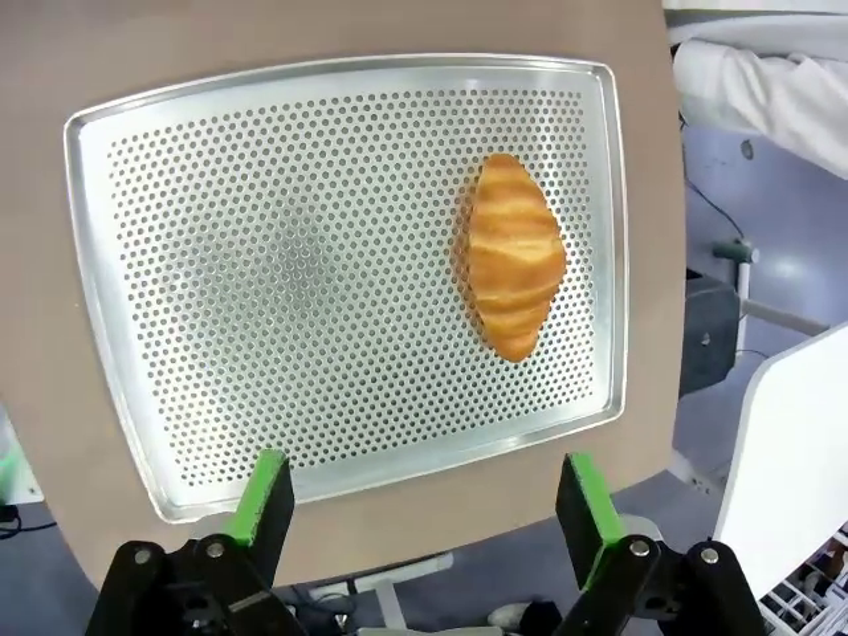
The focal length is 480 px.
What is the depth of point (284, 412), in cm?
33.2
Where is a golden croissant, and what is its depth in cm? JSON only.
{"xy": [510, 256], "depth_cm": 30.0}
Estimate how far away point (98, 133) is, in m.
0.248
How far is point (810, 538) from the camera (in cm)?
69.6
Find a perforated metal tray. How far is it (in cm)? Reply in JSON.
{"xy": [266, 265], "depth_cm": 30.5}
